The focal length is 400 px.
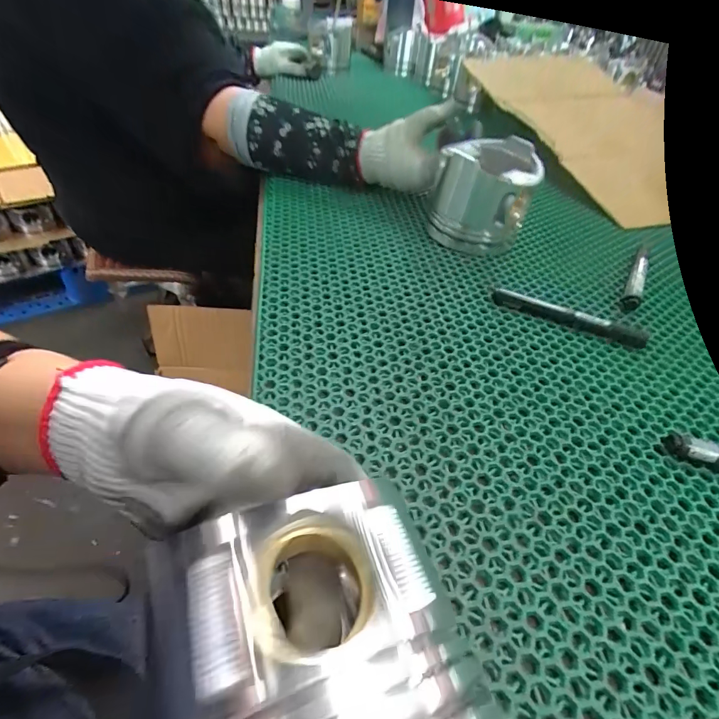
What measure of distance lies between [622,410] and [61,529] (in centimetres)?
47.2

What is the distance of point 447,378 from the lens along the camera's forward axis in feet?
1.07

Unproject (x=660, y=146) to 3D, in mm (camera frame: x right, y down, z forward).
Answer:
(480, -340, 632)

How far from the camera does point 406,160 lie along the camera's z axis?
503 mm

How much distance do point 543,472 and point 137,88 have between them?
591mm

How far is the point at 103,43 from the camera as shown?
0.45 metres

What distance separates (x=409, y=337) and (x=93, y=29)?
0.51 m

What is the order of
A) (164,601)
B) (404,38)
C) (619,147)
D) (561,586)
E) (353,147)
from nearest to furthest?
(164,601)
(561,586)
(353,147)
(619,147)
(404,38)

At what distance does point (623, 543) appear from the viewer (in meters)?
0.25

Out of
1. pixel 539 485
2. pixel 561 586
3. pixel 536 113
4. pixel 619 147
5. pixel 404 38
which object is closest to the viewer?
pixel 561 586

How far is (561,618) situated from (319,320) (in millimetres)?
273

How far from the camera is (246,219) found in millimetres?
711

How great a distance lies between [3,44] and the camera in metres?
0.58

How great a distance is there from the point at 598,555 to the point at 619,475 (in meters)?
0.07

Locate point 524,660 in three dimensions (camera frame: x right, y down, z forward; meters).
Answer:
(0.085, 0.155, 0.204)

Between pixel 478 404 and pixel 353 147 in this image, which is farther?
pixel 353 147

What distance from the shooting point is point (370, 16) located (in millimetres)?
1193

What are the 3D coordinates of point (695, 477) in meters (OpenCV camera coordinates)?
(0.241, 0.084, 0.284)

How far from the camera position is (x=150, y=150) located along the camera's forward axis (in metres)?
0.58

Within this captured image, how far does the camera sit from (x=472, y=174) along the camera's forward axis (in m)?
0.42

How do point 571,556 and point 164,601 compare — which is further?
point 571,556

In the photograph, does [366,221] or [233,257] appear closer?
[366,221]

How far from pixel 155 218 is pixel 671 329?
2.736 ft
